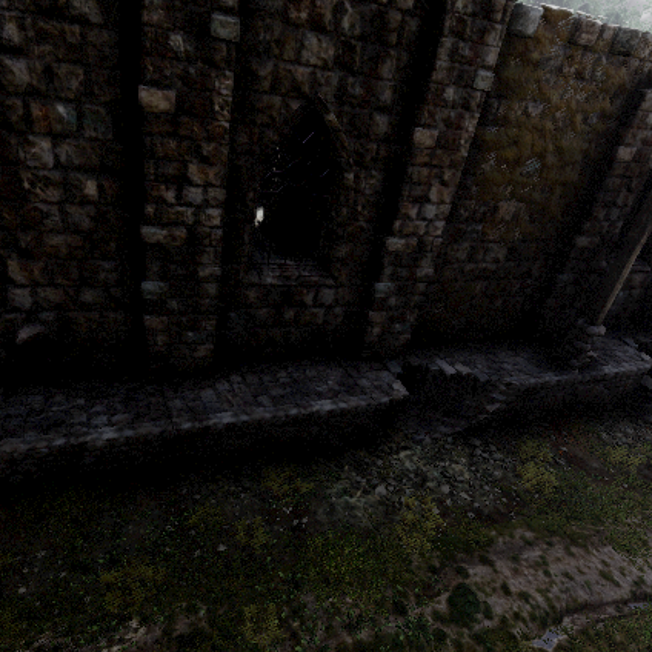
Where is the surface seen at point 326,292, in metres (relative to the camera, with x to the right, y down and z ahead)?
(-0.04, -0.65, 10.36)

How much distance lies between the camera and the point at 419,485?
9745mm

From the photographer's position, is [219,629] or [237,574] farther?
[237,574]

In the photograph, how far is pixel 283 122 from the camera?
27.0 feet

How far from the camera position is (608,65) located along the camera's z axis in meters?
10.7

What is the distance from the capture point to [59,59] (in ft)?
21.5

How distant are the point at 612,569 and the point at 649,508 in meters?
2.49

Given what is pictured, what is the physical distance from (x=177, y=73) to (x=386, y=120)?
12.4 feet

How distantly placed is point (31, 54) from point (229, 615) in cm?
797

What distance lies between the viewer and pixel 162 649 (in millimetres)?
5838

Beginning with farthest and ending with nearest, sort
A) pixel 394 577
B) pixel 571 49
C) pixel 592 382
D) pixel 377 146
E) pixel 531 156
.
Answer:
1. pixel 592 382
2. pixel 531 156
3. pixel 571 49
4. pixel 377 146
5. pixel 394 577

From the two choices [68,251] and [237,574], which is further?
[68,251]

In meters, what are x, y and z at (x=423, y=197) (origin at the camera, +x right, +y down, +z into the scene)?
(1.81, -2.43, 9.87)

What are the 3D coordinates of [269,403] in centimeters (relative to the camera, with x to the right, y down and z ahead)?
(-112, 152, 934)

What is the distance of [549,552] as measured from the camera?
8900mm

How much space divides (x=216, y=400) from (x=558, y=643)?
6686 mm

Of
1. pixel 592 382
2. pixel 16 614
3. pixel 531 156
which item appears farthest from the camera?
pixel 592 382

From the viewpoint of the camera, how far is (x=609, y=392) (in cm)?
1328

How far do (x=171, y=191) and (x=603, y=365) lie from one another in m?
11.6

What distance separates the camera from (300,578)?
725 cm

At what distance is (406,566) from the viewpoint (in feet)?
25.9

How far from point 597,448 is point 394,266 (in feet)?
22.1
